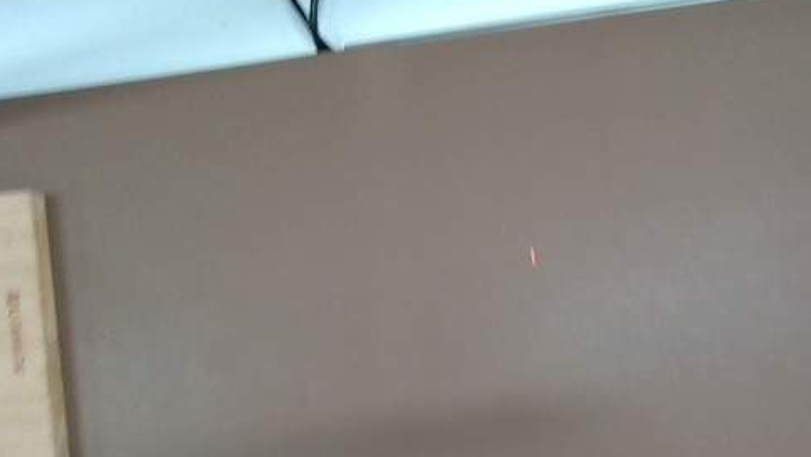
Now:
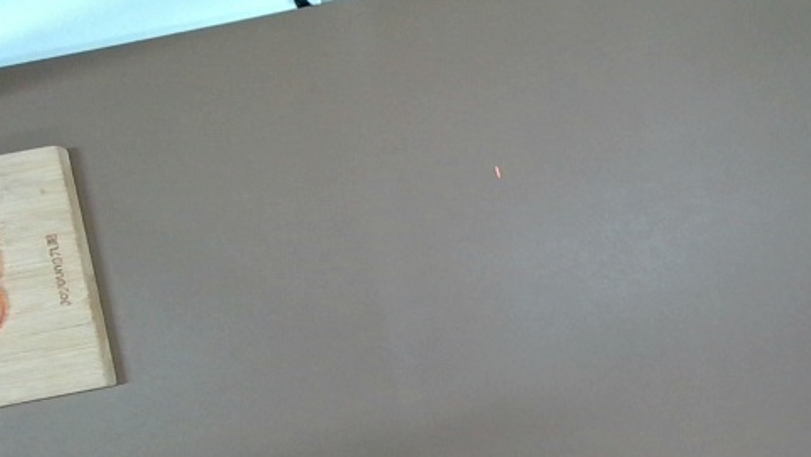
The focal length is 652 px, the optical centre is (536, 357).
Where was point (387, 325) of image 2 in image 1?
[387, 428]
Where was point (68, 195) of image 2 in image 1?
[37, 248]
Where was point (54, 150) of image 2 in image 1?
[28, 194]
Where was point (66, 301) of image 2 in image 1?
[20, 371]
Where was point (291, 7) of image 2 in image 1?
[310, 52]
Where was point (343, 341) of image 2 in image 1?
[334, 444]
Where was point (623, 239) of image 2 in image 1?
[681, 349]
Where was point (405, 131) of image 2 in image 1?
[429, 202]
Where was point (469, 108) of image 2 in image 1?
[507, 180]
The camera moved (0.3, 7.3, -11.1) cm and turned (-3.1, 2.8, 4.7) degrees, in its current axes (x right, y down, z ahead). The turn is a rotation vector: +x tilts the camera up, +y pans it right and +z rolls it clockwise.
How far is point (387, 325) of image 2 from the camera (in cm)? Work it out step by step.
Same point in image 1: (387, 428)
Lens distortion: small
With the camera's turn undone = (387, 428) rotated by (3.1, -2.8, -4.7) degrees = (359, 407)
Shift in y = 407 − 325 = 82 px
Pixels from centre = 407 − 357 = 50 px
Depth = (focal length × move down − pixels from centre × move ahead) ÷ shift = (652 × 7.3 − 50 × (-11.1)) ÷ 82 = (4759.6 − (-555)) ÷ 82 = 5314.6 ÷ 82 = 64.8 cm
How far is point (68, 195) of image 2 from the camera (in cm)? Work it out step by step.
Same point in image 1: (37, 248)
Lens distortion: small
With the camera's turn undone = (37, 248) rotated by (3.1, -2.8, -4.7) degrees = (-30, 251)
Shift in x = -30 − 68 = -98 px
Pixels from centre = -30 − 536 = -566 px
Depth = (focal length × move right − pixels from centre × move ahead) ÷ shift = (652 × 0.3 − (-566) × (-11.1)) ÷ (-98) = (195.6 − 6282.6) ÷ (-98) = -6087 ÷ (-98) = 62.1 cm
